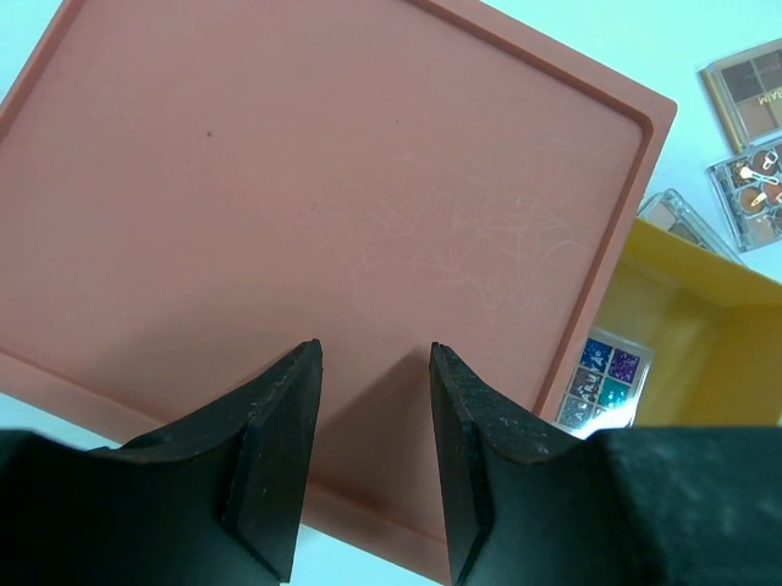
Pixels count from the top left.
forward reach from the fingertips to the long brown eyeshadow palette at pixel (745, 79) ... 9.9 inches
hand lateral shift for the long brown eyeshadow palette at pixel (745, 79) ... 10.2 inches right
